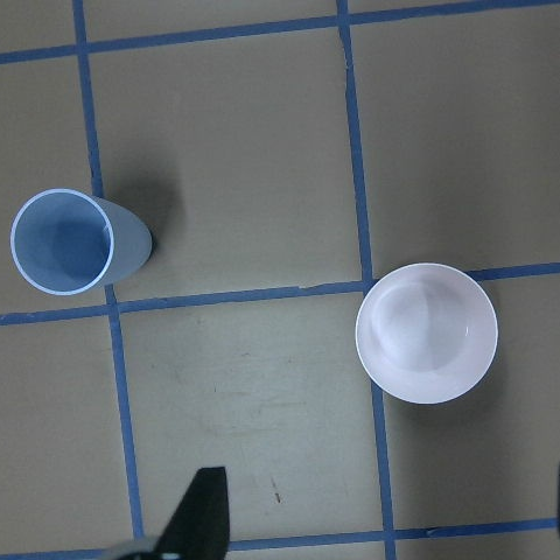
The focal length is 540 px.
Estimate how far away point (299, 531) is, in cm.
51.7
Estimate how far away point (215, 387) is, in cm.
51.1
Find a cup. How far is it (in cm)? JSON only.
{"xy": [76, 242], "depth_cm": 47.5}
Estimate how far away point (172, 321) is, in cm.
50.8
